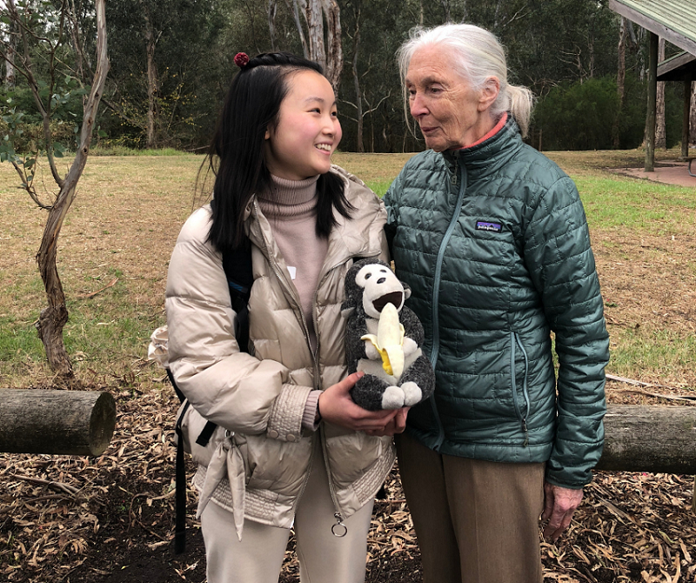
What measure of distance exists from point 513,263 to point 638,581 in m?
1.79

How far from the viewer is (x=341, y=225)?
75.5 inches

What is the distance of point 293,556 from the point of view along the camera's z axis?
3020mm

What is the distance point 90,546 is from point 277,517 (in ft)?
5.41

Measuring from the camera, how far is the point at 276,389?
5.76 feet

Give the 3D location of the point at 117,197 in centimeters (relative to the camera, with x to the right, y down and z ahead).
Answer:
(-401, -165, 1148)

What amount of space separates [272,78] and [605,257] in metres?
6.54

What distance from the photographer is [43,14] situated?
4086mm

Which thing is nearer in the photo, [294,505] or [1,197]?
[294,505]

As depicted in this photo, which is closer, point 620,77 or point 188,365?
point 188,365

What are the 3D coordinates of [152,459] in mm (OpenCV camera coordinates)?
(-1095, 939, 3689)

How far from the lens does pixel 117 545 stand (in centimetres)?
309

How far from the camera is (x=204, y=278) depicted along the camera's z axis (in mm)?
1763

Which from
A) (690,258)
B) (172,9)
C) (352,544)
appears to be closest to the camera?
(352,544)

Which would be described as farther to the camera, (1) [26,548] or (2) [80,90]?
(2) [80,90]

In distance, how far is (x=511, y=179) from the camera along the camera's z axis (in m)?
1.83

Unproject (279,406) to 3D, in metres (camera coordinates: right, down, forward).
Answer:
(-0.18, 0.31, 1.76)

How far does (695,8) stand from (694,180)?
4014mm

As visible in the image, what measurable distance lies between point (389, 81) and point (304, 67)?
33907mm

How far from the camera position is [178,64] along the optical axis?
30.0 metres

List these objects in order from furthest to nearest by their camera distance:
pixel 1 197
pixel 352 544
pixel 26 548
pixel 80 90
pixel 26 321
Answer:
pixel 1 197 → pixel 26 321 → pixel 80 90 → pixel 26 548 → pixel 352 544

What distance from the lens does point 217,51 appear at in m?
31.9

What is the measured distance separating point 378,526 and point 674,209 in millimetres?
8330
